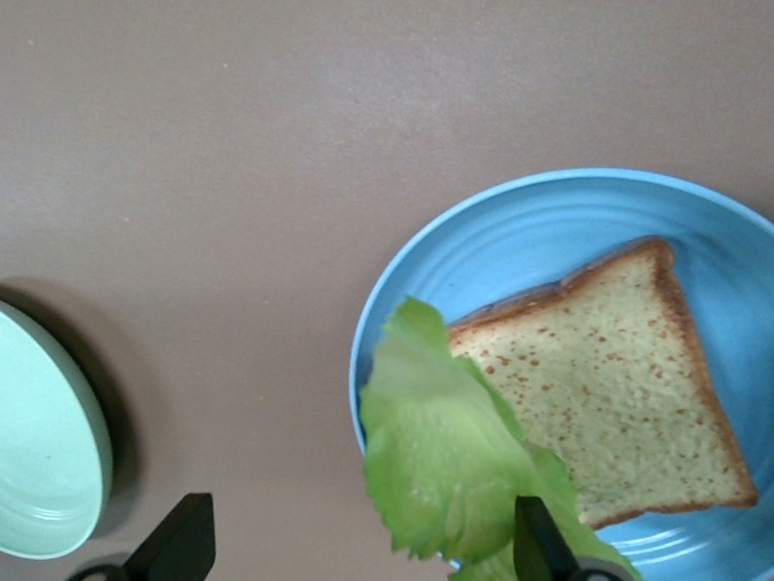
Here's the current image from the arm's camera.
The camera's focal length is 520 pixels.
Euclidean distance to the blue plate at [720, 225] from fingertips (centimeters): 15.7
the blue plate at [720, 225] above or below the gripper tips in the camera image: above
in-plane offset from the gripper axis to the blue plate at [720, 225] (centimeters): right 12.5, up 9.1
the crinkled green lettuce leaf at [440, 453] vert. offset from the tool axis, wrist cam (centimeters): up 2.3
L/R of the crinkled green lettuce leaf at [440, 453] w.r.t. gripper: right
